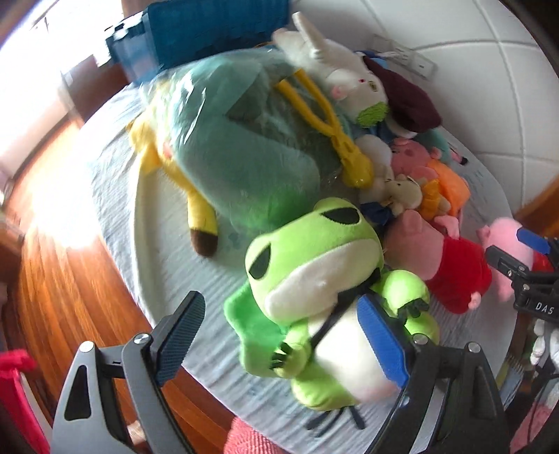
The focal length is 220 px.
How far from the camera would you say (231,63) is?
0.166m

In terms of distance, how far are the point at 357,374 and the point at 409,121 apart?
0.370m

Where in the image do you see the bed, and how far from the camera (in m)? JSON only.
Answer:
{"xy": [209, 286], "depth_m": 0.266}

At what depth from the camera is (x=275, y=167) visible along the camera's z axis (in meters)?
0.203

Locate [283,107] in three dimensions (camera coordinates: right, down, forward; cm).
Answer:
(0.5, -14.3, 20.8)

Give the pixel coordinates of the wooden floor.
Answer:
[70, 279]

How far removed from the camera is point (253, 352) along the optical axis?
0.617 ft

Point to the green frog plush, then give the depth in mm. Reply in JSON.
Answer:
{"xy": [314, 279], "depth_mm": 162}

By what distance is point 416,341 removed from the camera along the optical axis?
0.223ft

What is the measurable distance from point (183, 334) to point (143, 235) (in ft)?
0.861

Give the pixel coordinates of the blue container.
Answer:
(195,31)

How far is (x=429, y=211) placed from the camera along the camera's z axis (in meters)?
0.273

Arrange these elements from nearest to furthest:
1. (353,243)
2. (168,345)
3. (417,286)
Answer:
(168,345) < (417,286) < (353,243)

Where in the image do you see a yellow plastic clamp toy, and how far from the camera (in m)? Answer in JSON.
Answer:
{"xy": [328, 125], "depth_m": 0.250}

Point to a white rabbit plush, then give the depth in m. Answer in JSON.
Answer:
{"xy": [346, 73], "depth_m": 0.255}

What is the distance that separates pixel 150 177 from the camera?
329mm

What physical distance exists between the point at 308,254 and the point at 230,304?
0.112 metres

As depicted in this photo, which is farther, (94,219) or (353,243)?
(94,219)

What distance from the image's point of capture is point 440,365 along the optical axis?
5.3cm

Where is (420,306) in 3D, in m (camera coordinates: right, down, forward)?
(0.096, 0.047, 0.117)

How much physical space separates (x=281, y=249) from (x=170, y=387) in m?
1.212

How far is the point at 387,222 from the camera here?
0.844 feet

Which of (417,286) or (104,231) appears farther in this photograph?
(104,231)
